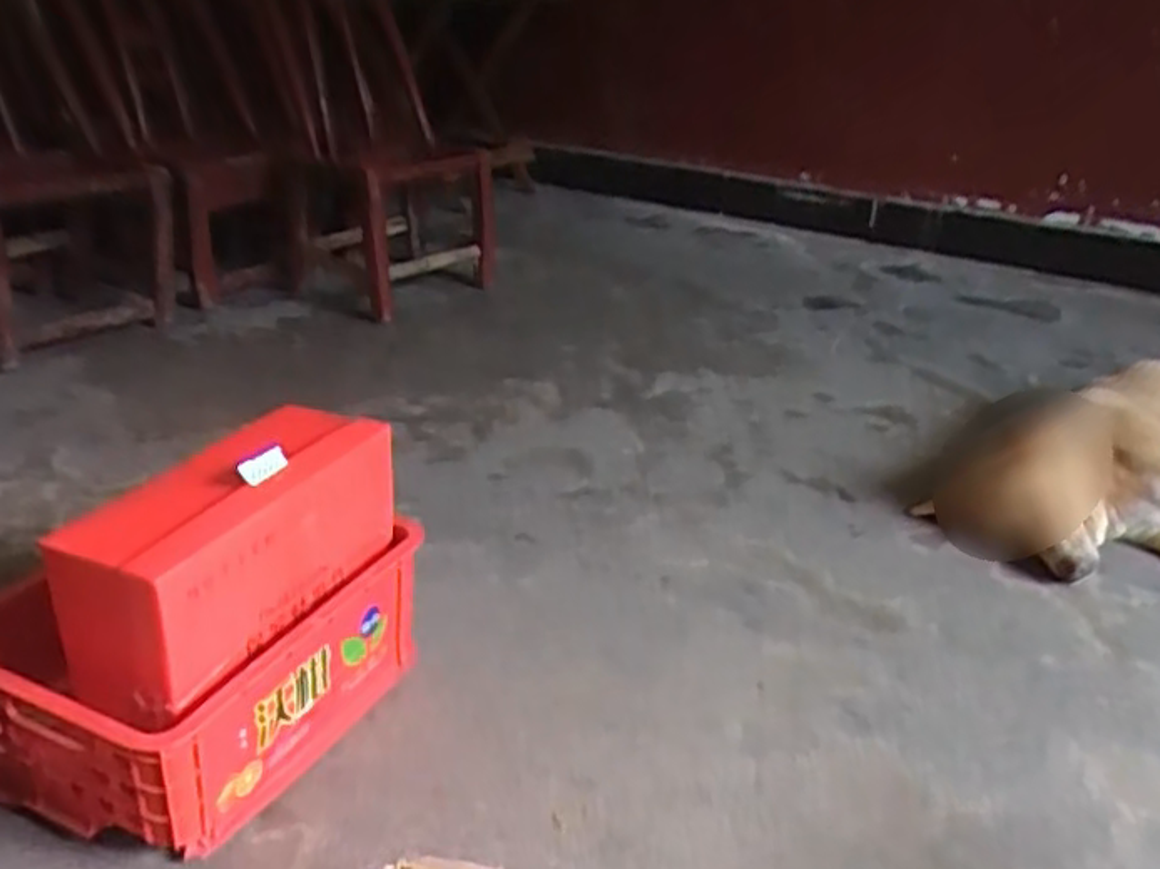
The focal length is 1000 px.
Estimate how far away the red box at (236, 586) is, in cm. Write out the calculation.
Endpoints: (62, 651), (392, 468)
Physical size ≈ 32.7 cm
Size in pixels = √((392 − 62)² + (651 − 468)²) = 377 px
Depth = focal length × physical size / size in pixels = 1000 × 32.7 / 377 = 86.7 cm
